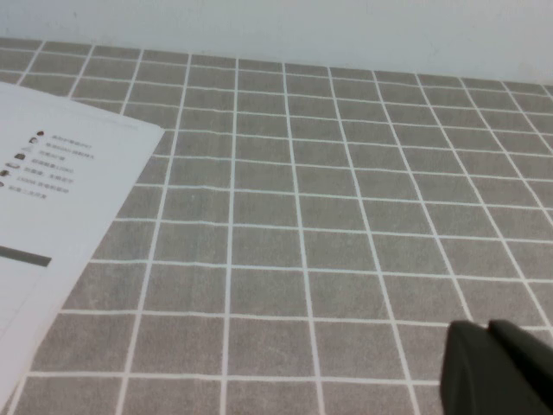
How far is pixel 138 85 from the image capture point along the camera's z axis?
0.489 m

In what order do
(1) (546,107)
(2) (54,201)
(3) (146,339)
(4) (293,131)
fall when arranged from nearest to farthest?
(3) (146,339), (2) (54,201), (4) (293,131), (1) (546,107)

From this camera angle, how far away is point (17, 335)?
0.895 feet

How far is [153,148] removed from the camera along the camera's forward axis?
0.415 metres

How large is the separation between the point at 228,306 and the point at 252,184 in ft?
0.393

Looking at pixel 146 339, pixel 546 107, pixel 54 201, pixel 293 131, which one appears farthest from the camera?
pixel 546 107

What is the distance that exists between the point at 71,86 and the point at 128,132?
0.092m

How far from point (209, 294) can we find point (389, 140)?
24.3 centimetres

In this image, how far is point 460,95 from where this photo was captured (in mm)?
557

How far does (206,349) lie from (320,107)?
29.3 cm

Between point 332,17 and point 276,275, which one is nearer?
point 276,275

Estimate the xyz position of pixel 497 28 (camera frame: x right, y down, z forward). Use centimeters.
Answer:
(23.2, -19.9, 55.2)

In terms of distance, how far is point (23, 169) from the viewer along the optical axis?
14.52 inches

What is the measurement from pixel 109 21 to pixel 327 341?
15.97 inches

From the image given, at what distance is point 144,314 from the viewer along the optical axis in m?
0.294

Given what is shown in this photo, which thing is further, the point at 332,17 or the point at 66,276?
the point at 332,17

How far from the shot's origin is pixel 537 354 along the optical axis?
0.098m

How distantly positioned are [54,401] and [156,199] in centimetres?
15.8

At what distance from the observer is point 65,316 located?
0.939 ft

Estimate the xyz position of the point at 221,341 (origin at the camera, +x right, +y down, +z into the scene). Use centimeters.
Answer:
(-2.9, 6.7, 28.6)

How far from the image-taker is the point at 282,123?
1.544 ft

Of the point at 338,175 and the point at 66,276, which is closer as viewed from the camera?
the point at 66,276

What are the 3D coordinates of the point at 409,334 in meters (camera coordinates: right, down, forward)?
(0.078, 0.067, 0.307)
